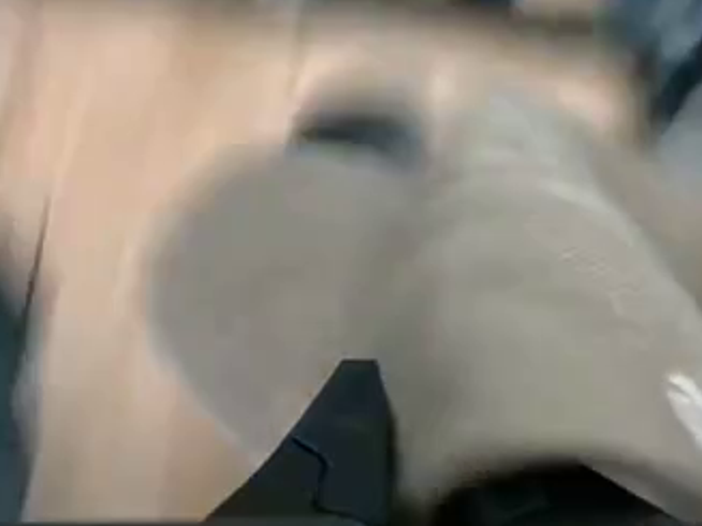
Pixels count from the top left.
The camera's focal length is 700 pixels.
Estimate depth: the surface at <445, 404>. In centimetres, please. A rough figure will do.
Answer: 8 cm
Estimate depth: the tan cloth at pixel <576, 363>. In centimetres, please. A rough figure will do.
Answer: 8 cm
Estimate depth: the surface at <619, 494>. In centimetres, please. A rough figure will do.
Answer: 6 cm
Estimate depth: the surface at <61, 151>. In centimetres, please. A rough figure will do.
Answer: 45 cm
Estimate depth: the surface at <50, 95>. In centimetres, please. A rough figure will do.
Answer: 47 cm
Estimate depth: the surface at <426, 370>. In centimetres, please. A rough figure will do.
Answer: 9 cm
